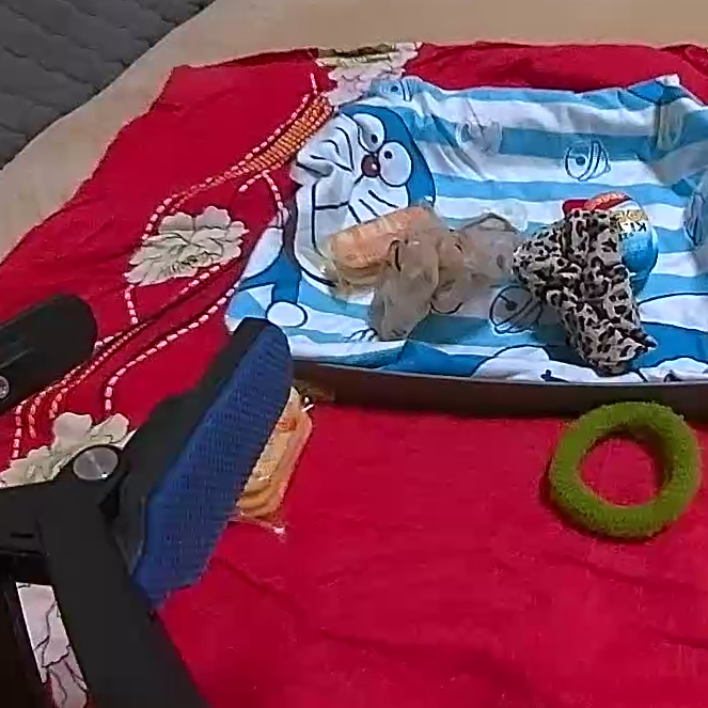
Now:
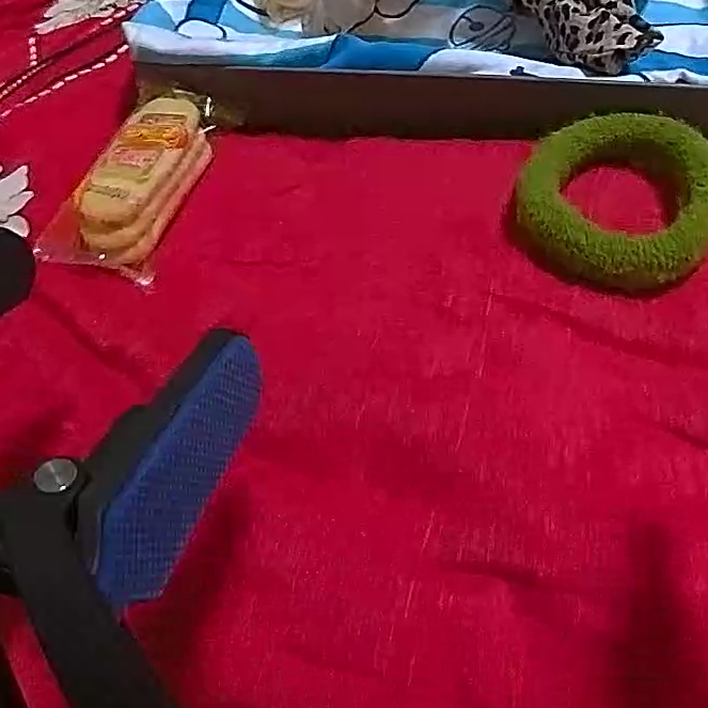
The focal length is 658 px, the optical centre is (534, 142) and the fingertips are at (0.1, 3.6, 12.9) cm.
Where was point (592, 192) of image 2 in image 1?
[603, 463]
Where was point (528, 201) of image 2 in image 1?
[556, 484]
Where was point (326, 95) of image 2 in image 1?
[399, 388]
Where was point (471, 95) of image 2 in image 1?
[511, 393]
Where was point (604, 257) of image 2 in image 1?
[611, 523]
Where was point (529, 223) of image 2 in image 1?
[557, 499]
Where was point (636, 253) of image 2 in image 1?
[633, 519]
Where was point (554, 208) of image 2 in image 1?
[576, 488]
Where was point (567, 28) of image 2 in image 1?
[583, 337]
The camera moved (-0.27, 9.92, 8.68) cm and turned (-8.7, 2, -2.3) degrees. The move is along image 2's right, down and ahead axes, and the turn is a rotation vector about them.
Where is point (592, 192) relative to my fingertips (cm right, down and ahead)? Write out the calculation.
In image 1: (603, 463)
Lens distortion: too large to triangulate
Depth by eye: about 24.6 cm
Right of the camera = (x - centre x) * depth / focal length = (592 - 534) * 24.6 / 658 = 2.2 cm
Down from the camera = (y - centre y) * depth / focal length = (192 - 142) * 24.6 / 658 = 1.9 cm
Offset = (right, down, depth) - fingertips = (2.2, 1.9, 24.6) - (0.1, 3.6, 12.9) = (2.1, -1.7, 11.7) cm
Between the fingers? no
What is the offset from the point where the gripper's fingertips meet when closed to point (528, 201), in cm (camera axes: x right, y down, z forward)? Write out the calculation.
In image 1: (556, 484)
Lens distortion: too large to triangulate
Depth by eye: about 22.0 cm
Right of the camera = (x - centre x) * depth / focal length = (528 - 534) * 22.0 / 658 = -0.2 cm
Down from the camera = (y - centre y) * depth / focal length = (201 - 142) * 22.0 / 658 = 2.0 cm
Offset = (right, down, depth) - fingertips = (-0.2, 2.0, 22.0) - (0.1, 3.6, 12.9) = (-0.3, -1.6, 9.1) cm
Between the fingers? no
